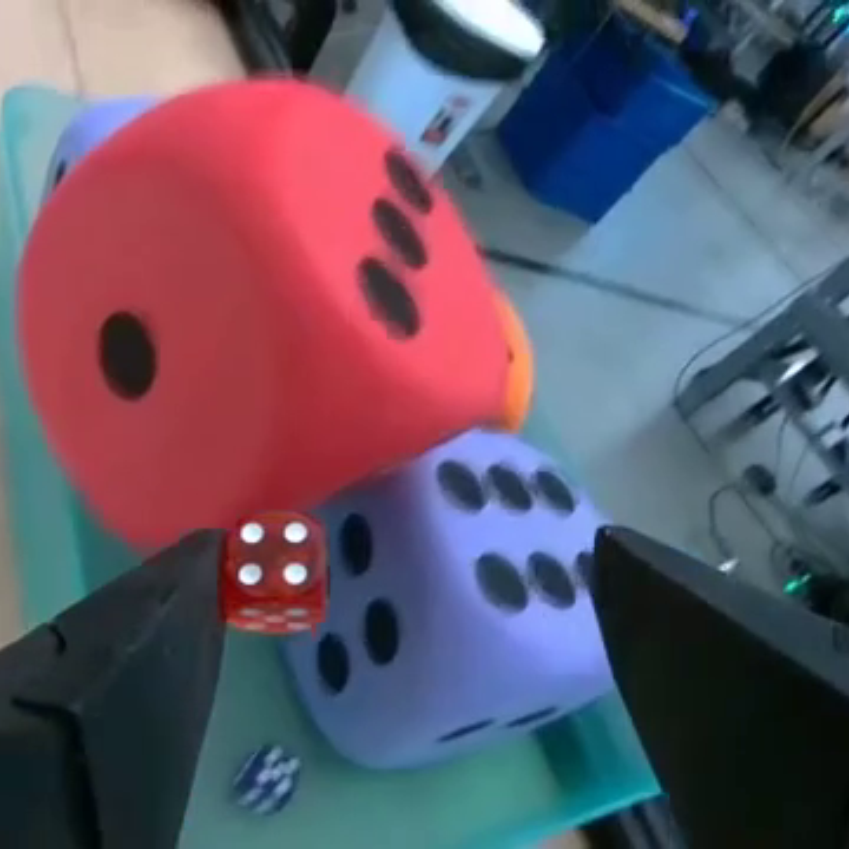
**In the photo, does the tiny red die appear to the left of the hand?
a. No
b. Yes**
b

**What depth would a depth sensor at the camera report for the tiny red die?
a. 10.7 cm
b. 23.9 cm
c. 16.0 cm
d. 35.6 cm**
a

